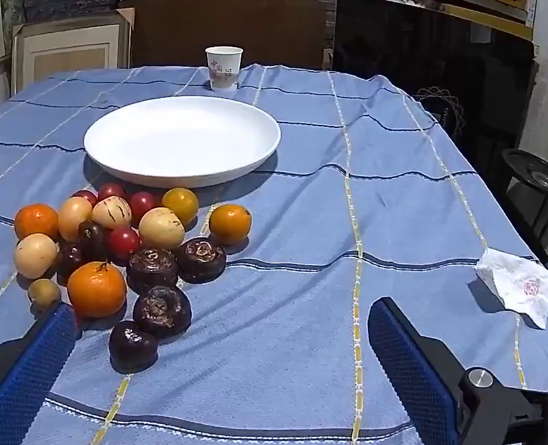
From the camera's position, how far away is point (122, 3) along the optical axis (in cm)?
128.2

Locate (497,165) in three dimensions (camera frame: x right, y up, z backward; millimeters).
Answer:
(1126, 257, -1550)

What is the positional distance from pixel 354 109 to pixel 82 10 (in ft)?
4.865

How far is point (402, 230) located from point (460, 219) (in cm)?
8.6

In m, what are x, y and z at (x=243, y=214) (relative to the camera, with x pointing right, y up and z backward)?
(-0.028, 0.007, -0.328)

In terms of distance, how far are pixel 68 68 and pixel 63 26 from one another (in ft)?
0.714

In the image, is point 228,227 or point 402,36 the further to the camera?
point 402,36

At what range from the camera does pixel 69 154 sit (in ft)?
1.459

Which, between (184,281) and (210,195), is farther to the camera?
(210,195)

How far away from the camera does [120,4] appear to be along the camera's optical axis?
1285 millimetres

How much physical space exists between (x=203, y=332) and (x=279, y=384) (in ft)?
0.230

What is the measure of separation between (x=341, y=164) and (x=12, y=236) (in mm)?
398

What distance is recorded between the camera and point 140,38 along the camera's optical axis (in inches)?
53.31

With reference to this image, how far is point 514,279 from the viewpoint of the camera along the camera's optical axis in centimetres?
28.1

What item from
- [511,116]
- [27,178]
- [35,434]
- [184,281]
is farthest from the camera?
[511,116]

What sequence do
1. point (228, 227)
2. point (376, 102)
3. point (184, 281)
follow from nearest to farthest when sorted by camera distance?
point (184, 281) < point (228, 227) < point (376, 102)

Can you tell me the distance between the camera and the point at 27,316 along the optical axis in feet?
0.787

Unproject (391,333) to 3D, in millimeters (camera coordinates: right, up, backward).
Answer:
(34, -32, -97)

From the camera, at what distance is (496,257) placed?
0.951ft

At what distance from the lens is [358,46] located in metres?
1.315

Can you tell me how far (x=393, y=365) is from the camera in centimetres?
9.3

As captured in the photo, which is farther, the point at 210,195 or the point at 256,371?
the point at 210,195

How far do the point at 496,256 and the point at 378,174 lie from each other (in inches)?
8.25
